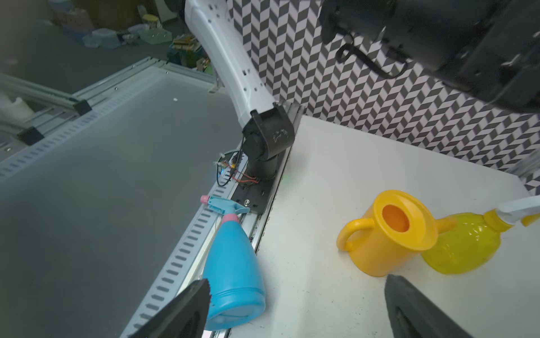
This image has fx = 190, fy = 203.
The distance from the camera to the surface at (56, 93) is 45.6 centimetres.
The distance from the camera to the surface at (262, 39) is 53.1 centimetres.
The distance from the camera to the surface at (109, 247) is 30.0 centimetres.
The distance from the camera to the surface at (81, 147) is 40.6 centimetres.
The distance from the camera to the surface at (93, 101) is 50.0 centimetres.
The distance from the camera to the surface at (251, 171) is 39.9 centimetres.
